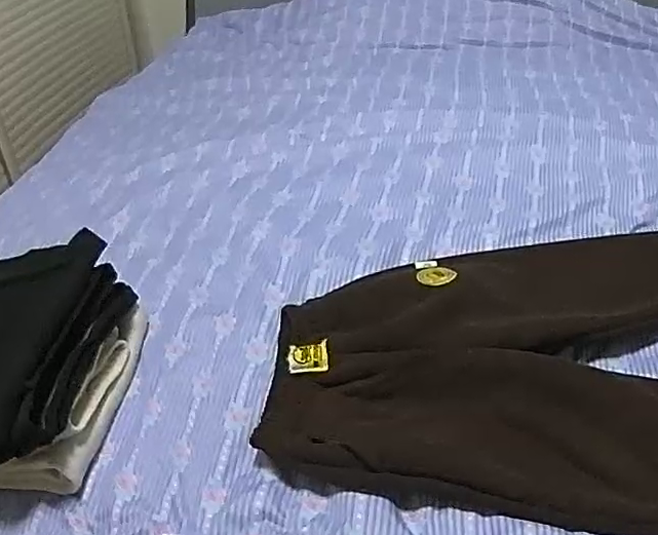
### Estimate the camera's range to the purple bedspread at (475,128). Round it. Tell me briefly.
Roughly 104 centimeters.

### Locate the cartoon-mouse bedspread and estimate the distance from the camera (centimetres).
No cartoon-mouse bedspread in view, so I can't say.

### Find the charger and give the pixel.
No charger in view, so I can't say.

